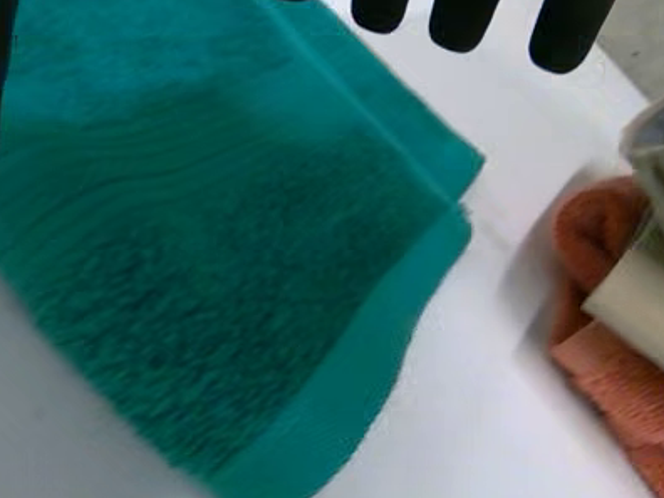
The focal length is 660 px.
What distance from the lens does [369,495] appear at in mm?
183

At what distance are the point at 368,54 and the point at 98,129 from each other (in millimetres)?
154

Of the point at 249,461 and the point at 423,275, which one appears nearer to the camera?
the point at 249,461

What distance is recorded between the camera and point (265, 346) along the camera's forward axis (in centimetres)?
18.7

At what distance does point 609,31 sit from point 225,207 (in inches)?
20.10

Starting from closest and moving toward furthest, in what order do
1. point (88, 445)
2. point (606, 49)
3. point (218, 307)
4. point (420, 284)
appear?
point (88, 445) < point (218, 307) < point (420, 284) < point (606, 49)

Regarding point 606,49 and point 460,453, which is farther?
point 606,49

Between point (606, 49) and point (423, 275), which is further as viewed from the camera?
point (606, 49)

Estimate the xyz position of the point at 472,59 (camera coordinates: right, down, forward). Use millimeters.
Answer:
(82, -111, 390)

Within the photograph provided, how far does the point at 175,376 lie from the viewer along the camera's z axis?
16.5cm

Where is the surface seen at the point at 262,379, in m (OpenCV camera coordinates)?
(-0.019, 0.035, 0.180)

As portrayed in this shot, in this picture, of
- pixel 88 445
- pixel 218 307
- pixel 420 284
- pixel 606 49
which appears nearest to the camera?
pixel 88 445

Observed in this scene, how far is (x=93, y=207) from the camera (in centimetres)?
17.5

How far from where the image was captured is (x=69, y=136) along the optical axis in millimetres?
182

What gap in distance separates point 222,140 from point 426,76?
156 millimetres

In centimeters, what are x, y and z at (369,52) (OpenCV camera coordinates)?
(1.7, -9.2, 30.8)

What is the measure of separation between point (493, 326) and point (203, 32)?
15.6 cm

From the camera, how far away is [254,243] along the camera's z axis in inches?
8.02

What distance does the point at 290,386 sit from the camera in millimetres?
184

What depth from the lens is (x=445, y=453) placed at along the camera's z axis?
208 mm

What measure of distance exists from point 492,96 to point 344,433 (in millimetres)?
249

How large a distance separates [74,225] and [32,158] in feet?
0.074

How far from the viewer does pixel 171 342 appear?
16.9 centimetres
